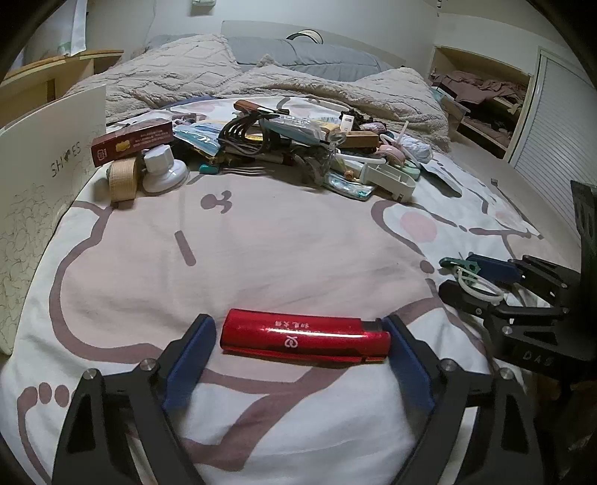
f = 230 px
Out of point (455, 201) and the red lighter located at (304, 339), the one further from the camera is point (455, 201).
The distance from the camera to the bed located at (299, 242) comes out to 15 cm.
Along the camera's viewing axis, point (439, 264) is 16 cm out.
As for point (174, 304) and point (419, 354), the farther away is point (174, 304).
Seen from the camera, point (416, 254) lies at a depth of 16 cm.
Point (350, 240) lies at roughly 16 cm from the camera.
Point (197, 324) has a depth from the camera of 9 cm.
